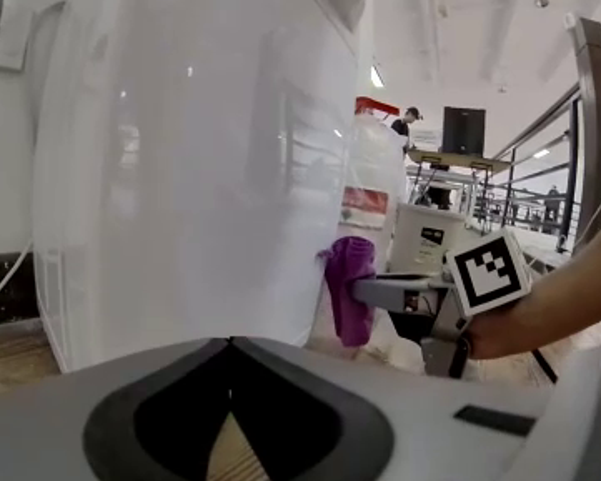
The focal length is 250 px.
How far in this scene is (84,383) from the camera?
0.05 metres

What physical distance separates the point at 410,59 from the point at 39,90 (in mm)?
6286

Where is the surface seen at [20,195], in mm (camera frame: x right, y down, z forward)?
(-336, -46, 182)

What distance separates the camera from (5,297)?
0.590ft

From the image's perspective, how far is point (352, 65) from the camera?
0.905 ft

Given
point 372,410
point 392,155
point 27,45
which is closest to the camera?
point 372,410

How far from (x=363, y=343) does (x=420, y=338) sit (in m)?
0.07

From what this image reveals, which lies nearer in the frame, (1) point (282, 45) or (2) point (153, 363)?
(2) point (153, 363)

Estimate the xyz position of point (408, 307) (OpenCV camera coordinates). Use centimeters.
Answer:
(12.1, 7.4, 28.2)

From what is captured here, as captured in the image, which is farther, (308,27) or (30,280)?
(30,280)

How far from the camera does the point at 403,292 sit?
281 mm

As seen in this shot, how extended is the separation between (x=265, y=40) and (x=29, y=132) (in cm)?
30.5

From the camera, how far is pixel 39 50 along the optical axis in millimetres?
142

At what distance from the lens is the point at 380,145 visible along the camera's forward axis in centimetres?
65.0

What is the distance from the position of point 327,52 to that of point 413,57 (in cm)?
604.0

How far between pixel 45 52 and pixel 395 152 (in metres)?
0.78

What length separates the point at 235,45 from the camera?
4.88 inches

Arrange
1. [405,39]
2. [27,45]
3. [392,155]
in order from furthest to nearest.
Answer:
[405,39] → [392,155] → [27,45]

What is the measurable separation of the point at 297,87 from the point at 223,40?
0.09 meters

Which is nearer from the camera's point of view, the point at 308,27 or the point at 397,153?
the point at 308,27

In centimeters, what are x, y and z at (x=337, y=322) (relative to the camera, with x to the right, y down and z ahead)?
(5.0, 10.8, 34.0)

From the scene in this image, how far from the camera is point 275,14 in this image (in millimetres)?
140

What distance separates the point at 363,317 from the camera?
1.065 feet
